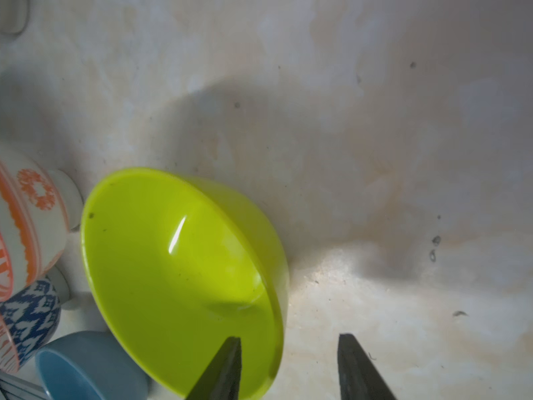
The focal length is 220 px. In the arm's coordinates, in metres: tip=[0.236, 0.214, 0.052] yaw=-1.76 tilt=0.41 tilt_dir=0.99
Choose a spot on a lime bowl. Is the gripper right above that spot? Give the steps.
Lime bowl: pixel (183, 253)
Where the gripper would land: (287, 335)
Error right in the picture ≈ -0.080 m
Error up in the picture ≈ 0.008 m
Picture right, in the arm's axes = (cos(yaw), sin(yaw)) = (cos(-1.76), sin(-1.76)) = (-0.188, -0.982)
Picture up, in the arm's axes = (-sin(yaw), cos(yaw)) = (0.982, -0.188)
Move = error right * picture right + error up * picture up = -0.080 * (-0.188, -0.982) + 0.008 * (0.982, -0.188) = (0.023, 0.077) m
Target = tip + move = (0.236, 0.214) + (0.023, 0.077) = (0.259, 0.291) m
Length of the move = sqrt(0.023^2 + 0.077^2) = 0.080 m
Lined up (within 0.02 m)? 0.080 >= 0.02, so no
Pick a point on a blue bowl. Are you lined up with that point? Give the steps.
Blue bowl: pixel (85, 367)
Where the gripper would land: (287, 335)
Error right in the picture ≈ -0.173 m
Error up in the picture ≈ -0.093 m
Picture right, in the arm's axes = (cos(yaw), sin(yaw)) = (cos(-1.76), sin(-1.76)) = (-0.188, -0.982)
Picture up, in the arm's axes = (-sin(yaw), cos(yaw)) = (0.982, -0.188)
Move = error right * picture right + error up * picture up = -0.173 * (-0.188, -0.982) + (-0.093) * (0.982, -0.188) = (-0.059, 0.187) m
Target = tip + move = (0.236, 0.214) + (-0.059, 0.187) = (0.177, 0.401) m
Length of the move = sqrt((-0.059)^2 + 0.187^2) = 0.196 m
Lined up (within 0.02 m)? 0.196 >= 0.02, so no
